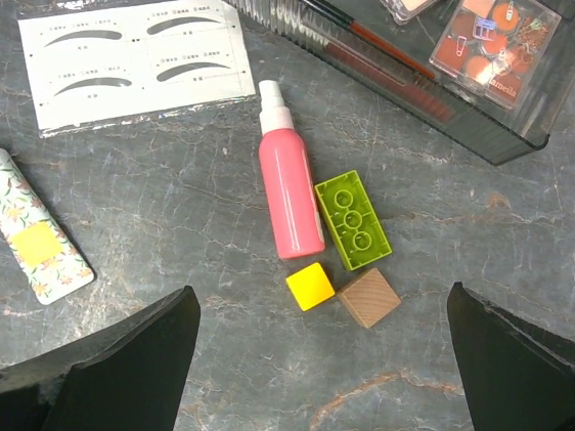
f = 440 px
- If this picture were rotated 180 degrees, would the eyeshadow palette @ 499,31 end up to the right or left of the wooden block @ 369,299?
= left
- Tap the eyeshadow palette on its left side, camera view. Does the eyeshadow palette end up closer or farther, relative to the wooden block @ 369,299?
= farther
